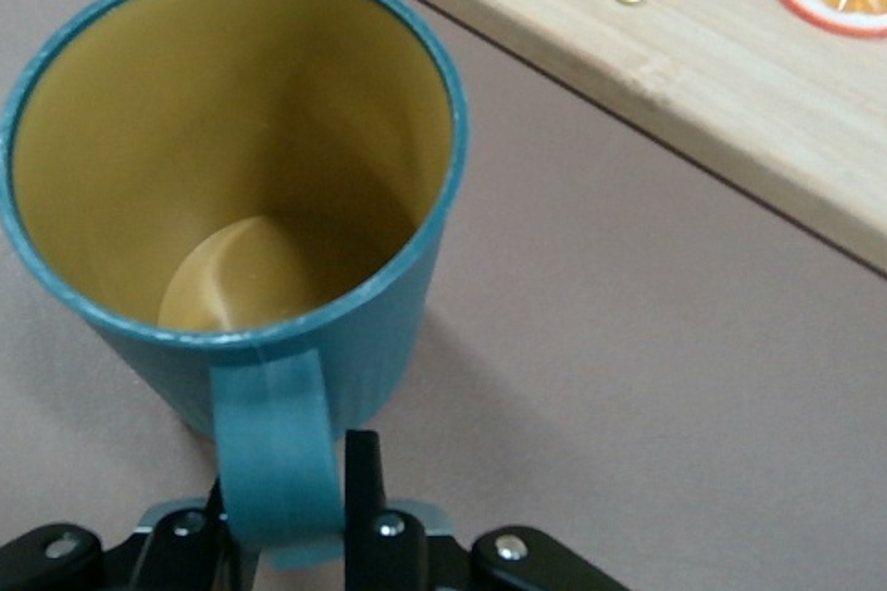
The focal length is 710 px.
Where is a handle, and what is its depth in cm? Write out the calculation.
Position in the image: (272, 424)
Opposite edges: (220, 470), (333, 454)
Span in pixels = √((333 − 220)² + (470 − 454)²) = 114 px
True span ≈ 1.7 cm
Depth = focal length × true span ÷ span in pixels = 710 × 1.7 ÷ 114 = 10.6 cm
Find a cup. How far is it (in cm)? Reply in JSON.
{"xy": [230, 149], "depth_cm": 18.5}
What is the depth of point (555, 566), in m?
0.106
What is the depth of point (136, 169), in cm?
16.7
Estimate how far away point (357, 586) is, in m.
0.096
